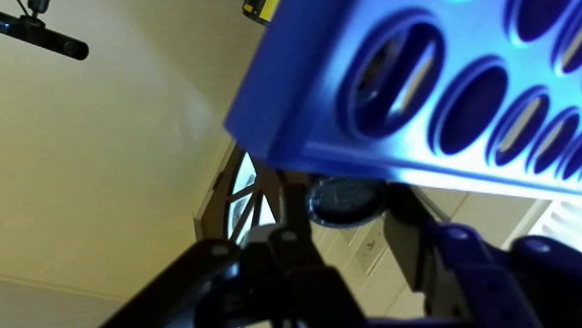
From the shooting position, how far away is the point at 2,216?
6.232 ft

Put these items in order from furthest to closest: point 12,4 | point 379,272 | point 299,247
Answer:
point 12,4 > point 379,272 > point 299,247

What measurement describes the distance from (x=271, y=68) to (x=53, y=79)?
188.2 cm

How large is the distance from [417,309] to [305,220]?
751 millimetres

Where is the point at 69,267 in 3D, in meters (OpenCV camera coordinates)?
(-1.003, 0.465, 2.088)

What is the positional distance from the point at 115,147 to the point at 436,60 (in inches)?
76.87

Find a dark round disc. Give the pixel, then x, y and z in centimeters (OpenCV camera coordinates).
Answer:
[347,202], at (2.0, 1.4, 16.8)

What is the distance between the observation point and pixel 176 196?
2.084 meters

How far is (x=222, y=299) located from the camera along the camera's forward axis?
0.115 metres

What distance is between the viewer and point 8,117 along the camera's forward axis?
5.671ft

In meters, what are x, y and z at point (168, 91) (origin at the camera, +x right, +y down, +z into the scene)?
(-0.490, -0.292, 1.860)

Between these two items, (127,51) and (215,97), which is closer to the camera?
(127,51)

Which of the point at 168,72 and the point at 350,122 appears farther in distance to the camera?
the point at 168,72

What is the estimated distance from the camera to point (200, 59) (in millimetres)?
1841

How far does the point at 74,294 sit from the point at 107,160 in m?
0.701

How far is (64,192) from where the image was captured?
75.92 inches

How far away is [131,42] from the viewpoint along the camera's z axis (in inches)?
68.30

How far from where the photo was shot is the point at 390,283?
2.948 feet
